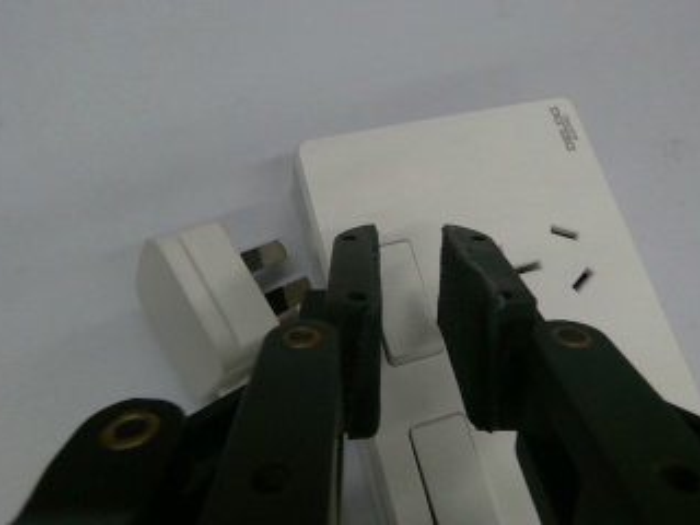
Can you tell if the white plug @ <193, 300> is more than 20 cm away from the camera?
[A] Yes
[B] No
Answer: B
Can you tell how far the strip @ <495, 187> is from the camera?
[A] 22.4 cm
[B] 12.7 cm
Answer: B
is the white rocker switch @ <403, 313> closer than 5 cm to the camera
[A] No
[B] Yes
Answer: A
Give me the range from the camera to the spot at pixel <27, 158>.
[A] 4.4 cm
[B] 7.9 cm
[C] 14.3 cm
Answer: C
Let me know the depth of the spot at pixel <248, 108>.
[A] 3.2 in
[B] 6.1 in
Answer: B
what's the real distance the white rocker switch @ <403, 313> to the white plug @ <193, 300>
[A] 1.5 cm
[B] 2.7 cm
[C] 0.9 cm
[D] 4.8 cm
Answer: D
